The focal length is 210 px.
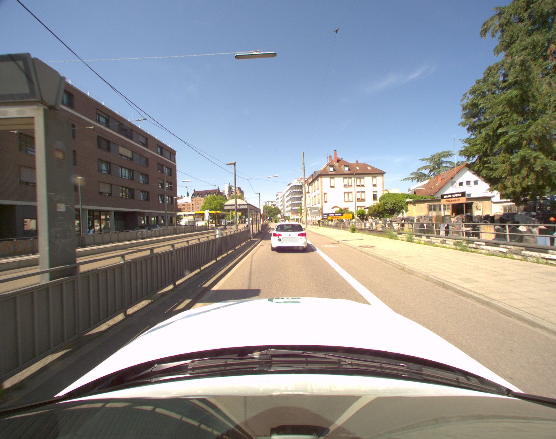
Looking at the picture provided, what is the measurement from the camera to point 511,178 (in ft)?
26.4

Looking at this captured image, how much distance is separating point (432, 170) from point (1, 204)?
4031 inches

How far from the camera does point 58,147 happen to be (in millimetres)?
2353

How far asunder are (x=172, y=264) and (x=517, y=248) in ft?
30.1

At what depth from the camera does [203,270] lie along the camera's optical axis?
605 cm

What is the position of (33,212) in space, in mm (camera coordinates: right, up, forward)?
(-23173, 571, 19390)

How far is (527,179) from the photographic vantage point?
25.4 ft

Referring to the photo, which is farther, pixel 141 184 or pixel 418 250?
pixel 141 184

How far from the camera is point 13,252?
10.5m

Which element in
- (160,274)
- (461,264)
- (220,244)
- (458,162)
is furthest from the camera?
(458,162)

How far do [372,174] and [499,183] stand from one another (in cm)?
4268

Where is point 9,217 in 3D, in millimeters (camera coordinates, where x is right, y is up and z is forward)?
(-23983, 115, 18284)

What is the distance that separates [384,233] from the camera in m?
13.2

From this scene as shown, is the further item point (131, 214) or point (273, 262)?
point (131, 214)

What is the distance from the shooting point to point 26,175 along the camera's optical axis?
19.1 meters

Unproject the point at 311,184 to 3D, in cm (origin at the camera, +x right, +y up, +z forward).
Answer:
(808, 920, 5706)

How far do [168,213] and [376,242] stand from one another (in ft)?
136

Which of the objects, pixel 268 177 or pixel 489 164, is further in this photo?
pixel 268 177

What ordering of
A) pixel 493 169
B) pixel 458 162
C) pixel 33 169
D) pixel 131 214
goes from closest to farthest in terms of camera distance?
1. pixel 493 169
2. pixel 458 162
3. pixel 33 169
4. pixel 131 214

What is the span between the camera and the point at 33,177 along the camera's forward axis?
64.3ft

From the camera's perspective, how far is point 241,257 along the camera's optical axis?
8.33 m

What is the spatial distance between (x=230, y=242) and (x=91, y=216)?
95.4 feet

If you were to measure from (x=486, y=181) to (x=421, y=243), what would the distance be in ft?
12.2
